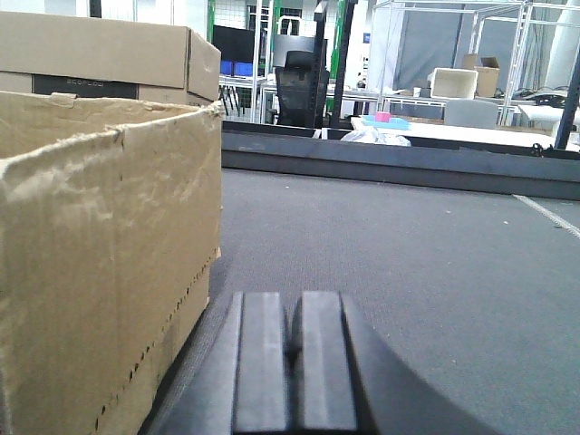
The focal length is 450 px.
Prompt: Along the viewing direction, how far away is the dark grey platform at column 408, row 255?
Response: 0.61 metres

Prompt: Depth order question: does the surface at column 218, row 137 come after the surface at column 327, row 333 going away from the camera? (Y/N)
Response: Y

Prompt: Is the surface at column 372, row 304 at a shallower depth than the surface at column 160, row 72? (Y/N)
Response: Y

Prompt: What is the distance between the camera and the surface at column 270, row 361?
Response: 0.08 metres

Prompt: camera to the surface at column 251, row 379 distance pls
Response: 0.08 metres

